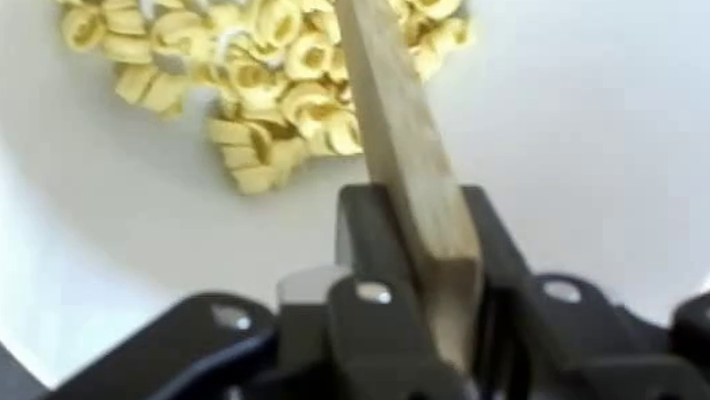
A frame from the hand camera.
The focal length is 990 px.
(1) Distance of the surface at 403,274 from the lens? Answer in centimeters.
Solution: It's about 14.3 cm away.
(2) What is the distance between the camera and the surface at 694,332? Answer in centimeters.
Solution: That's 12.6 cm.
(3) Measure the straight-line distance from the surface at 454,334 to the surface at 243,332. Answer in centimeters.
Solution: Close to 3.9 cm.
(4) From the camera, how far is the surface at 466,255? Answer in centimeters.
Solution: 14.4 cm.
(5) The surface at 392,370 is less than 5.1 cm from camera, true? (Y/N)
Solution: N.
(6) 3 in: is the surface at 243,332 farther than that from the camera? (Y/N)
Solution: Y.
